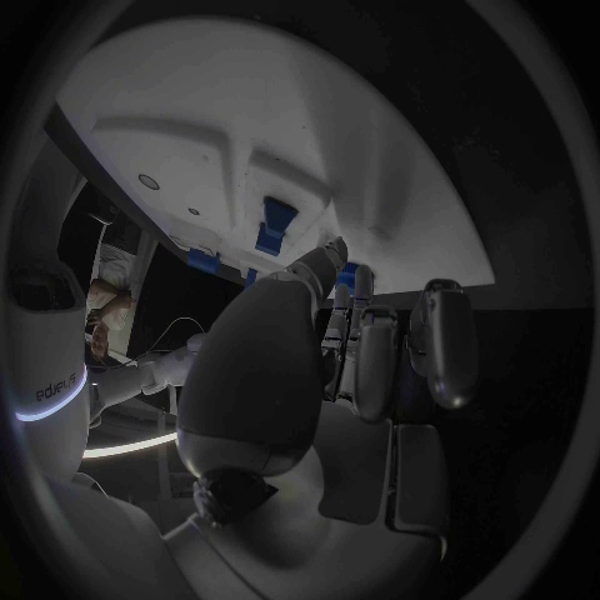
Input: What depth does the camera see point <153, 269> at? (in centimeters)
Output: 111.0 centimetres.
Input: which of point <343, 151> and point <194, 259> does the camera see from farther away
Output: Point <194, 259>.
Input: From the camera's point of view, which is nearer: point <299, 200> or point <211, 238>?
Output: Point <299, 200>.
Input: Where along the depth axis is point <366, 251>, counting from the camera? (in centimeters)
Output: 14.8 centimetres.
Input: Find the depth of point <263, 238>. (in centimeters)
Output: 13.8 centimetres.
